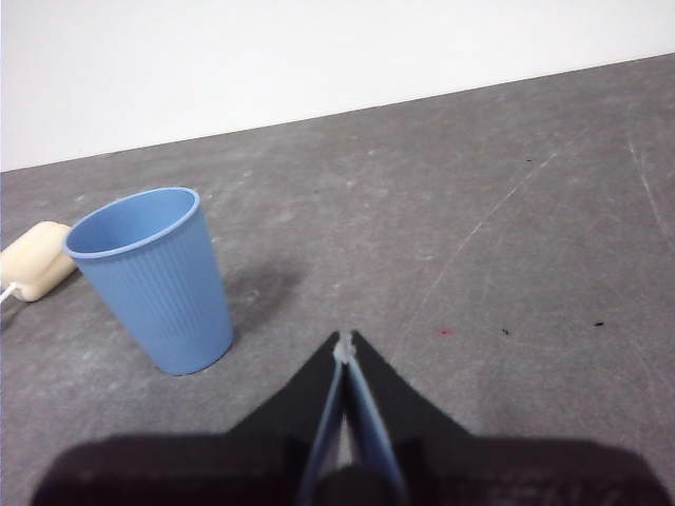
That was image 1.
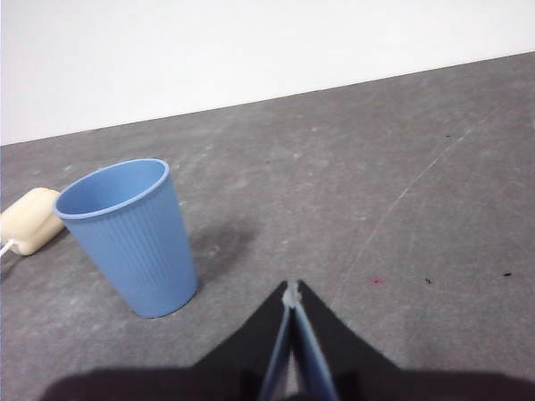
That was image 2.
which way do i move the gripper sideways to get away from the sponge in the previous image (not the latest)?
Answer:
Right
